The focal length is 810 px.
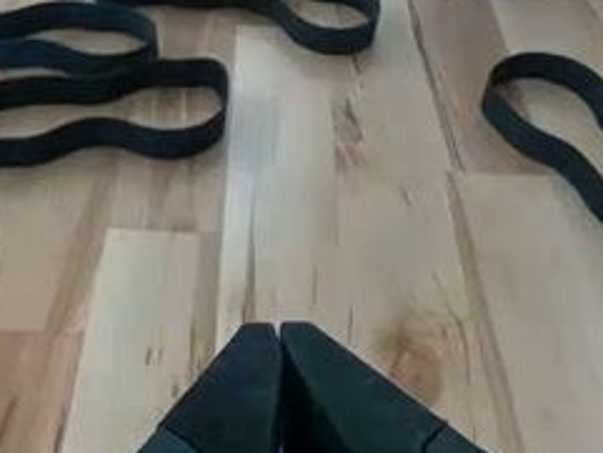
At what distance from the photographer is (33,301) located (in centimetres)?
27.4

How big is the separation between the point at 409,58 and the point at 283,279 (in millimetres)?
153

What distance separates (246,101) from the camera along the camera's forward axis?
363 mm

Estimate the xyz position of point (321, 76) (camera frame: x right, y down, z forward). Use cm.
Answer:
(0.8, -7.0, 37.9)

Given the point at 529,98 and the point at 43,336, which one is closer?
the point at 43,336

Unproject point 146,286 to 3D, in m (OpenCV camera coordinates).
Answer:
(-0.056, 0.021, 0.284)

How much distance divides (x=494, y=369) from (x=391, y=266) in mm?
52

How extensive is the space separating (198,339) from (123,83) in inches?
5.43

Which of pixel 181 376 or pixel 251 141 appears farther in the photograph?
pixel 251 141

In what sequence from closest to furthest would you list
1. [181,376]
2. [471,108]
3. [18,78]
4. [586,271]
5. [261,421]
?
[261,421], [181,376], [586,271], [18,78], [471,108]

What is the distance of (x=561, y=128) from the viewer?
0.37 m

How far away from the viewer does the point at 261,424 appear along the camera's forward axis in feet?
0.24

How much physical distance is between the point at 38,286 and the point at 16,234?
28mm

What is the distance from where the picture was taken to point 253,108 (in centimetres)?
35.9

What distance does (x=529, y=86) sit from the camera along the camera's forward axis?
0.39 meters

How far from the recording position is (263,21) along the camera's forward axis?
1.338 ft

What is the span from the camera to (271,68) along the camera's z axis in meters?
0.38

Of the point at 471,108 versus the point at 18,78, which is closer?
the point at 18,78

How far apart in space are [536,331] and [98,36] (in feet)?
0.79

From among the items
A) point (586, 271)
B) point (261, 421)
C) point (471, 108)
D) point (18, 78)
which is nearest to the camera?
point (261, 421)

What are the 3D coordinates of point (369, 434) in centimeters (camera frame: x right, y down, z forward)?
(0.6, 1.8, 7.3)

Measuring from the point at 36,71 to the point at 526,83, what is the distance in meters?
0.23

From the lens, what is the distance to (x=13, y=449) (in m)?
0.24
